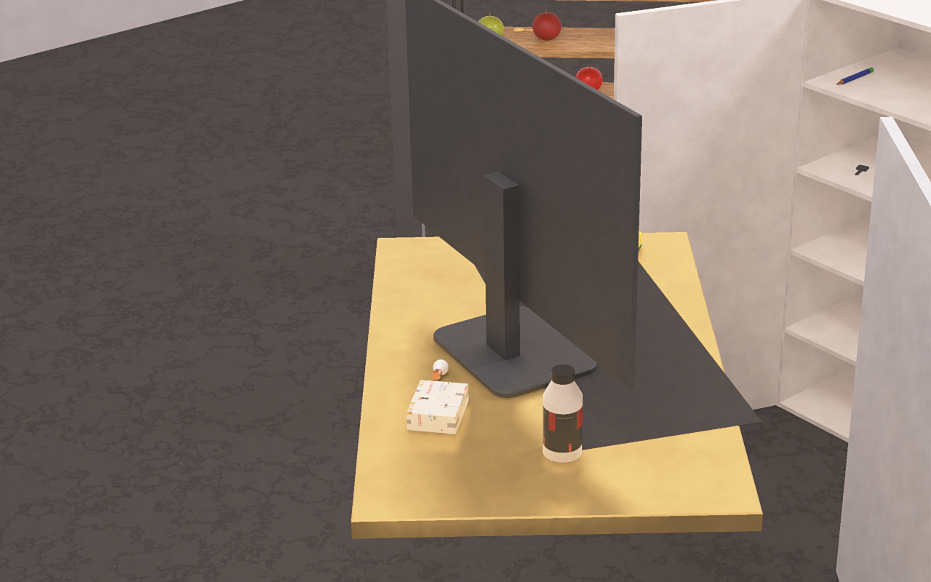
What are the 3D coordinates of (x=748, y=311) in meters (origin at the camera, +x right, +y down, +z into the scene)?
(0.586, 0.042, 3.618)

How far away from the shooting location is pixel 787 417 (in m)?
3.712

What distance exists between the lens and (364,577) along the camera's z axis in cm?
324.6

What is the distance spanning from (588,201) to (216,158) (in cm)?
292.3

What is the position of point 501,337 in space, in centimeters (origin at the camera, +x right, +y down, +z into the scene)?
(5.2, 6.7, 250.3)

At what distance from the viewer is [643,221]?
11.276ft

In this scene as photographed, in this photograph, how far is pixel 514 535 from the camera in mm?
2195

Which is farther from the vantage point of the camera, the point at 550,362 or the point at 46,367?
the point at 46,367

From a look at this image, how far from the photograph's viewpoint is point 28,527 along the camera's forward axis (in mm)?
3410

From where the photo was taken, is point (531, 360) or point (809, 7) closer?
point (531, 360)

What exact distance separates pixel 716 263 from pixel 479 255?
3.582ft

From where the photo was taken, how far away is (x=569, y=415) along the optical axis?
2258 mm

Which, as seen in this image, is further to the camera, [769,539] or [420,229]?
[420,229]

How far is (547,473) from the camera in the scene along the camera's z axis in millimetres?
2268

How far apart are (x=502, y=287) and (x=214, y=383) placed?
5.136 ft

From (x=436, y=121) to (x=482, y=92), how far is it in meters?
0.169

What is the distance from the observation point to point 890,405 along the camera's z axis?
278.3 cm
